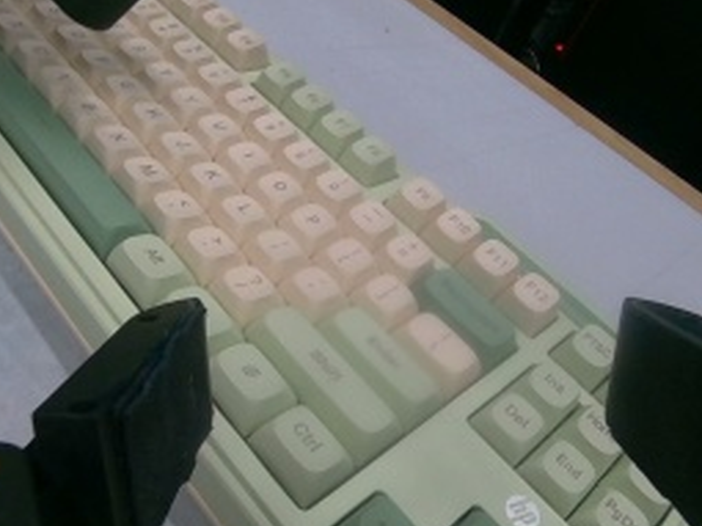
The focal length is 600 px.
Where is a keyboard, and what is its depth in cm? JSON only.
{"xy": [439, 513], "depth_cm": 15.3}
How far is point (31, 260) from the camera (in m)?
0.18
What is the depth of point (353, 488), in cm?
15.0
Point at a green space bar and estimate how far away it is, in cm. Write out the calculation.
Position in the image: (97, 207)
Edge pixels: (21, 154), (62, 121)
Span in pixels = √((62 - 21)² + (154 - 121)²) = 53 px
Actual span ≈ 1.7 cm
Distance from the camera = focal length × actual span / span in pixels = 600 × 1.7 / 53 = 19.2 cm
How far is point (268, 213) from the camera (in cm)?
20.7
